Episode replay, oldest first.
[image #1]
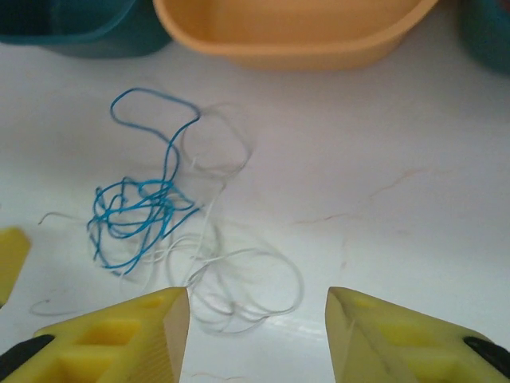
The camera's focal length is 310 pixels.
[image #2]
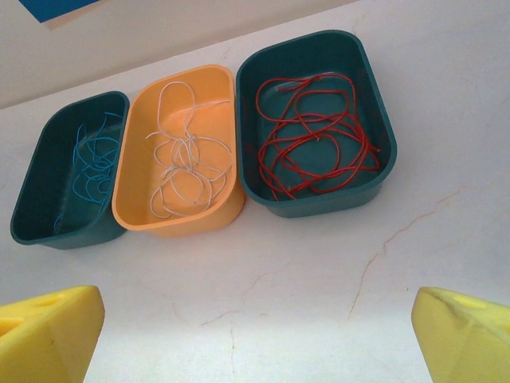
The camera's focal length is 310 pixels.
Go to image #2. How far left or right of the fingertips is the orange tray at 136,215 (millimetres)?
left by 157 mm
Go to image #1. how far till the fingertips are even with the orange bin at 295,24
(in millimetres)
182 mm
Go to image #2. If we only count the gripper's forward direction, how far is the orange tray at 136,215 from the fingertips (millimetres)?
278 mm
